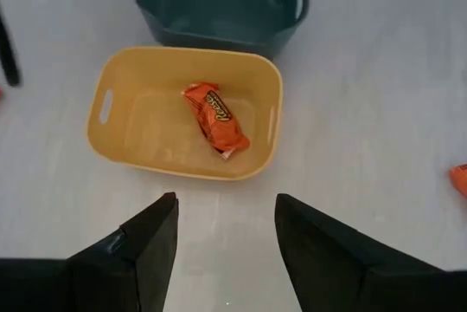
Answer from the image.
the orange-wrapped candy at [220, 126] span: 7.2 centimeters
the orange-wrapped candy at [220, 126] breadth: 3.0 centimeters
real distance the orange-wrapped candy at [220, 126] to the yellow tray at [144, 133]: 7.8 centimeters
